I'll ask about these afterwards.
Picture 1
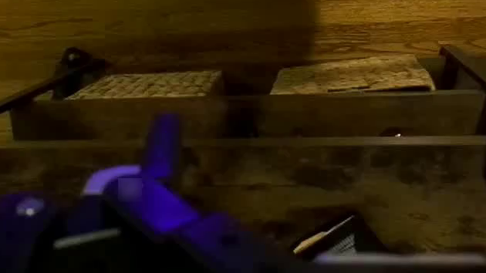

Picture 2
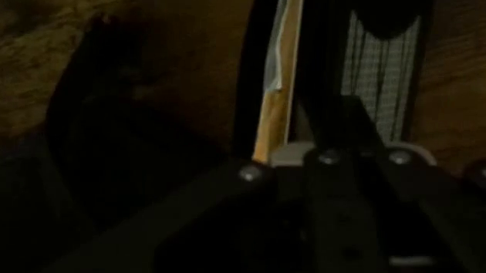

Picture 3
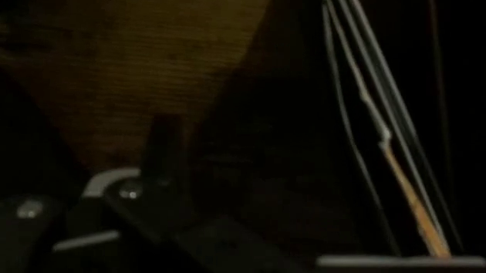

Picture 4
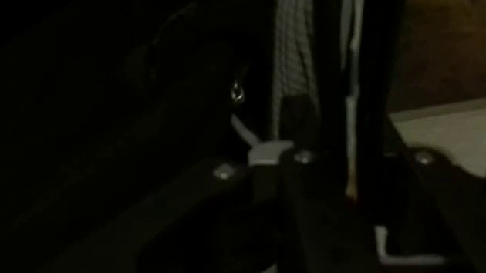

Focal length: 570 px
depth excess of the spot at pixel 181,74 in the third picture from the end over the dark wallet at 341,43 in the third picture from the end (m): 0.13
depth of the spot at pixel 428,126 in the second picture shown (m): 0.27
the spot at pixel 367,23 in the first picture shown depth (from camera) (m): 1.37
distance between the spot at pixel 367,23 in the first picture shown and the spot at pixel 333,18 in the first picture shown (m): 0.08
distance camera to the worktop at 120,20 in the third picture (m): 0.22
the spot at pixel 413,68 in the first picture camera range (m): 1.13
